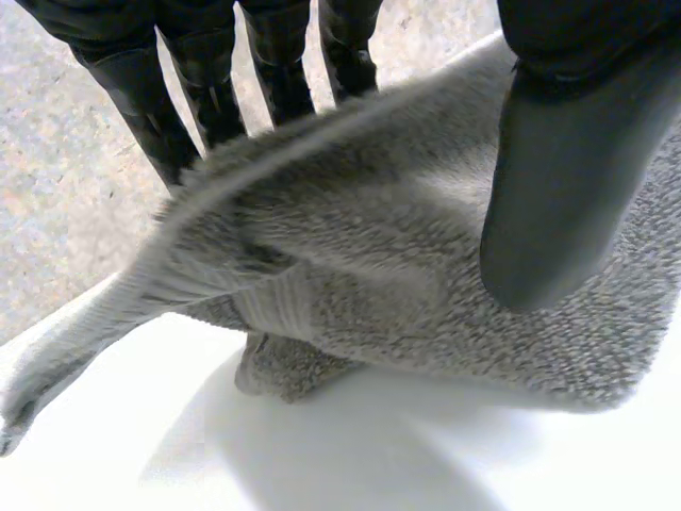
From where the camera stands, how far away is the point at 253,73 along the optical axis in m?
0.68

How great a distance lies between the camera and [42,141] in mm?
564

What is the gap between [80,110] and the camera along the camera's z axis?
579mm

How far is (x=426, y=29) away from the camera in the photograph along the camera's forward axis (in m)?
0.83

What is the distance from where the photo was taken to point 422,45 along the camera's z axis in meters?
0.84

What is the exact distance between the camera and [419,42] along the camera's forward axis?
0.83 metres

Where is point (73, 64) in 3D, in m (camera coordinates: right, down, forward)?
(-0.367, -0.267, 0.567)

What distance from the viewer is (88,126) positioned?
23.11 inches

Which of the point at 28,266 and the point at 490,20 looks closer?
the point at 28,266

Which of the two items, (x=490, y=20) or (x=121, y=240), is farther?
(x=490, y=20)

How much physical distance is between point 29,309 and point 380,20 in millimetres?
758

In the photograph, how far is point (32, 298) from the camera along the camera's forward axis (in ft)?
1.94

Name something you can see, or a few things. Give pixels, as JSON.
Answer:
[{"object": "towel", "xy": [372, 278]}]

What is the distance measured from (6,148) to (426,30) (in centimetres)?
74.7

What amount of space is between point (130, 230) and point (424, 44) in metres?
0.66

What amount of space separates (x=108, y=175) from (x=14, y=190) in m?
0.12

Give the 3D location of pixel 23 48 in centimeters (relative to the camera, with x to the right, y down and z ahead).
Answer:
(-41.2, -27.4, 53.8)
